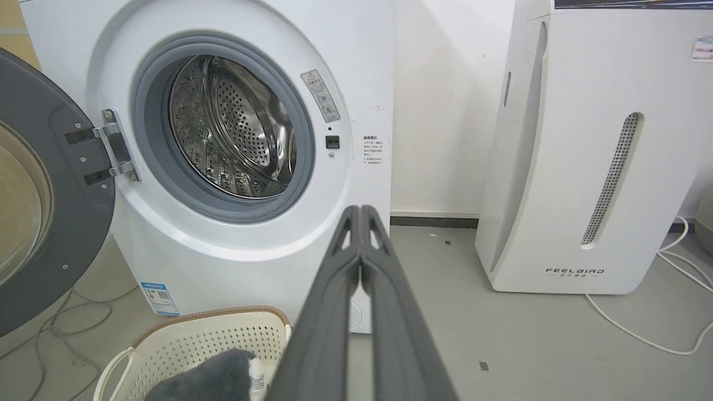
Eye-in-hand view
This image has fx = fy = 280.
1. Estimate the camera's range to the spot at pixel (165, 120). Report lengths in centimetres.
52.2 centimeters.
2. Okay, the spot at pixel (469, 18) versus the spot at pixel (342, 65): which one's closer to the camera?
The spot at pixel (342, 65).
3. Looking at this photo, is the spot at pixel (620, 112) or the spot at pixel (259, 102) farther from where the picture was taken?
The spot at pixel (259, 102).
